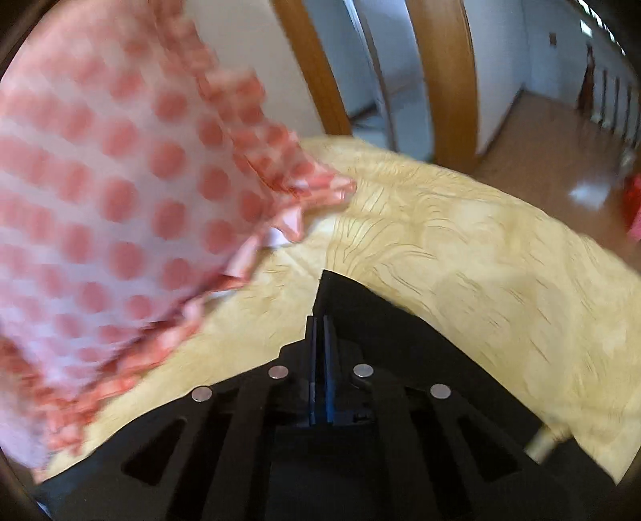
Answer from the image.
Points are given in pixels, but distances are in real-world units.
d(pixel [231, 56], pixel [412, 154]): 118.3 cm
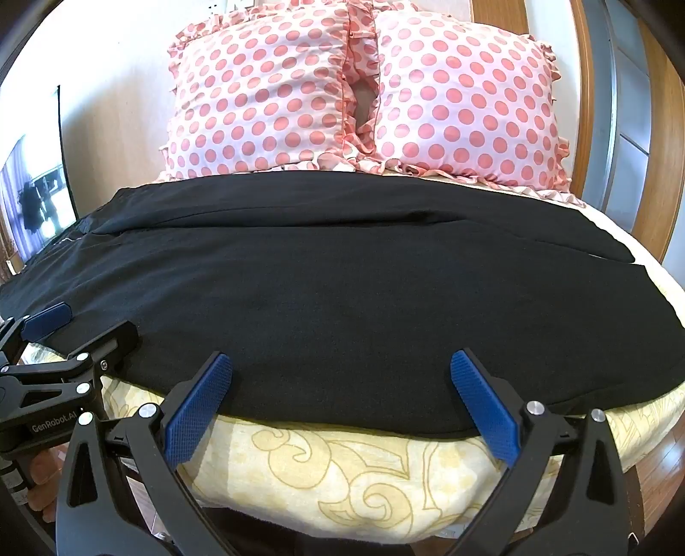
d(pixel [383, 112], pixel [381, 480]): 53.1 cm
